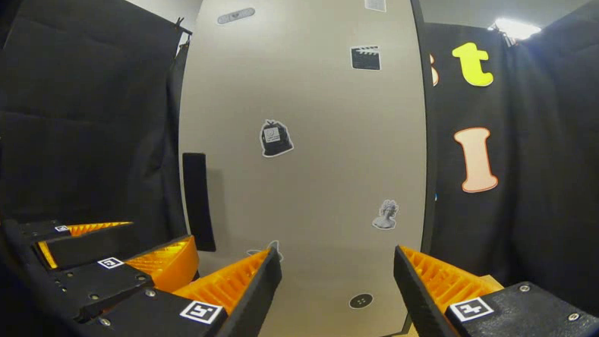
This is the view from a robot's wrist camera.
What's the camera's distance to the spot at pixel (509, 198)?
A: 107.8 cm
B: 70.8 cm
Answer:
B
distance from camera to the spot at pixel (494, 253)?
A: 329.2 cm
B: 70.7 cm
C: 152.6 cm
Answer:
B
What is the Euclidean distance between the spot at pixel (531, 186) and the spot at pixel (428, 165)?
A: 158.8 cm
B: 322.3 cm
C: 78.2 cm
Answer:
C
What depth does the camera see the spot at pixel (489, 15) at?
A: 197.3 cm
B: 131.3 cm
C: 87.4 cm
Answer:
C
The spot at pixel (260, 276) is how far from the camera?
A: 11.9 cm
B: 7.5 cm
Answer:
A
